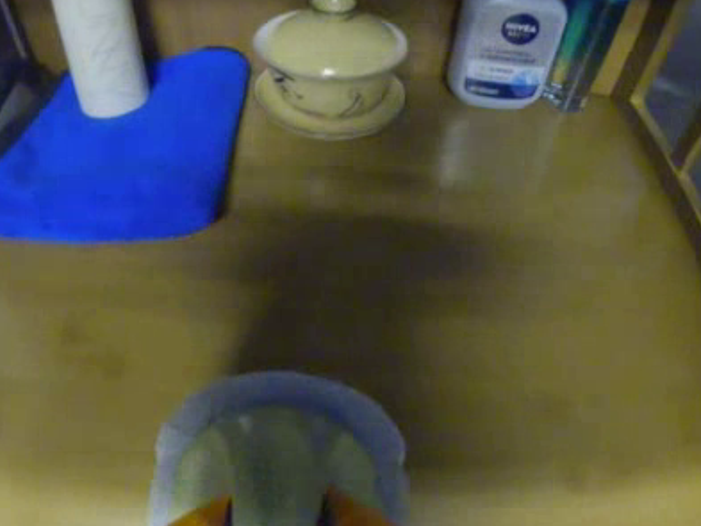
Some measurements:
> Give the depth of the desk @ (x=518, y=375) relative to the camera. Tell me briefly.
Looks like 26.0 centimeters.
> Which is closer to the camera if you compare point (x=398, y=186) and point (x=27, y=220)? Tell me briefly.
Point (x=27, y=220), by the look of it.
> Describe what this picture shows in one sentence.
A wooden surface holds a blue cloth with a white cylinder on it, a pale yellow lidded cup on a saucer, and a white Nivea bottle beside a shiny greenish container, with a blurry rounded object in the foreground.
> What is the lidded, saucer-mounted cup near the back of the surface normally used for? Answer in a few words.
Brewing or drinking tea
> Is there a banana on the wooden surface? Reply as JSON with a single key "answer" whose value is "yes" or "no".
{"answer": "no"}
